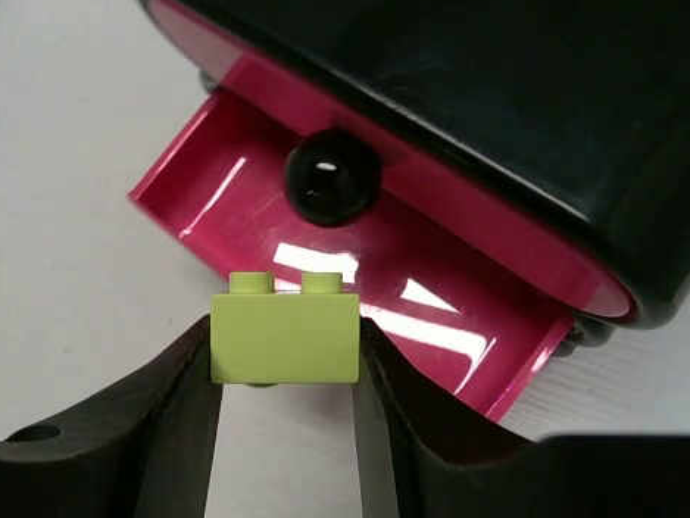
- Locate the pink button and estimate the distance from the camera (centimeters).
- I can't answer that: there isn't a pink button in the photo.
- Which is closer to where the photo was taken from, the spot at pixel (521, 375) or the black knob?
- the black knob
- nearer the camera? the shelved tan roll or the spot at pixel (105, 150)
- This photo doesn't show any shelved tan roll.
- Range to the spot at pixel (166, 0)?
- 17.4 cm
